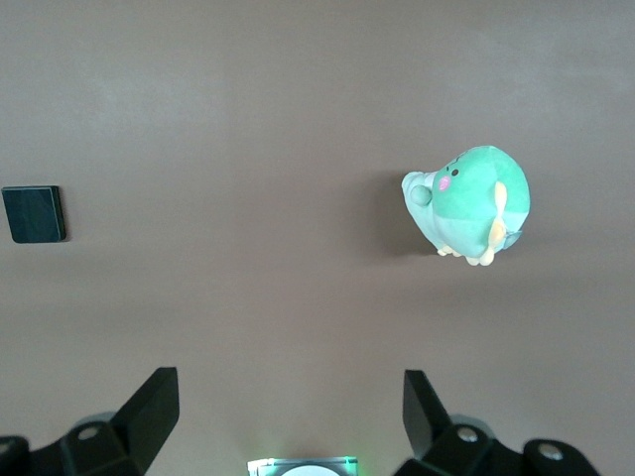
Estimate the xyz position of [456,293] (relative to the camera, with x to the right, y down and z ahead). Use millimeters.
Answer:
(220, 86, 616)

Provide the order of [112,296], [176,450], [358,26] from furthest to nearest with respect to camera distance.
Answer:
1. [176,450]
2. [112,296]
3. [358,26]

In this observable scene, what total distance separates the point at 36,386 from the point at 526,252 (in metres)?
0.839

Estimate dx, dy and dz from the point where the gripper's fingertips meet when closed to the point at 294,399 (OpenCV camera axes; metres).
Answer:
(-0.034, 0.215, 0.494)

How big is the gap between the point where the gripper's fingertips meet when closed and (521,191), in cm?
34.8

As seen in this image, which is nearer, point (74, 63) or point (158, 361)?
point (74, 63)

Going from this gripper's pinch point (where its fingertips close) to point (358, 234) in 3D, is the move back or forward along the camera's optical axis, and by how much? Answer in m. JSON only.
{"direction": "forward", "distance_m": 0.428}

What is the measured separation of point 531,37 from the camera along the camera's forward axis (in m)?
0.531

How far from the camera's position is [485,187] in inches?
15.81

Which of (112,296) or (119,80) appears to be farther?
(112,296)

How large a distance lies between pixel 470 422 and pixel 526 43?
0.617 meters

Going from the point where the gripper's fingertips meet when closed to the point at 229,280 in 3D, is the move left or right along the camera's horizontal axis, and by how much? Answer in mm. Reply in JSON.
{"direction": "left", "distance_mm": 132}

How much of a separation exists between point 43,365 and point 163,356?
20.3cm

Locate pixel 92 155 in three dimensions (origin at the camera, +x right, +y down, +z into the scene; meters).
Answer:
(-0.334, -0.124, 0.560)

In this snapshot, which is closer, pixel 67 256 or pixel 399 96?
pixel 399 96

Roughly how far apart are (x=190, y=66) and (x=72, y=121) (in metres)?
0.189

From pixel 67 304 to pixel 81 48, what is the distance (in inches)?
15.27

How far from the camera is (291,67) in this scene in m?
0.536

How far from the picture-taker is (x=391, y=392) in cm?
65.7

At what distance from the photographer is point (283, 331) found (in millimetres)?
628

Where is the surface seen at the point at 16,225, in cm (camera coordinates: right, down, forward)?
(-45.2, -2.1, 56.6)

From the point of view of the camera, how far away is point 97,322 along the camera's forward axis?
620 millimetres

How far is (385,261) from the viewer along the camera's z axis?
0.602m

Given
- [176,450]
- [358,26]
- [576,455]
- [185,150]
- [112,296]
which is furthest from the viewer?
[176,450]

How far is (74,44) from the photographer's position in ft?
1.722

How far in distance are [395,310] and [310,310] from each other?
0.138 metres

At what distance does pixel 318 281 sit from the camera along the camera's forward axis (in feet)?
1.996
